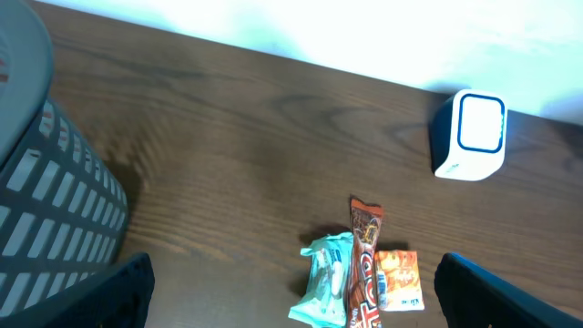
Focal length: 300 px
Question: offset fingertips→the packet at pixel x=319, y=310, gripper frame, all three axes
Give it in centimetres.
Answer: right 3.1cm, down 23.6cm, forward 16.6cm

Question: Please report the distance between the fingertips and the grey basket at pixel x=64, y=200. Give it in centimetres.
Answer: roughly 21.9cm

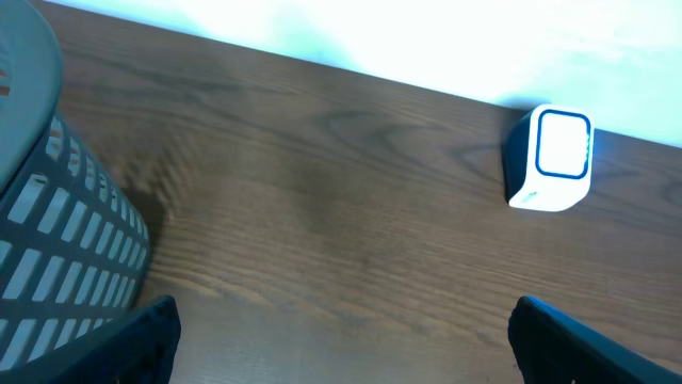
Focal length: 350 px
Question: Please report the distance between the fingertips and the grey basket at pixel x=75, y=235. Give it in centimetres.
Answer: roughly 21.9cm

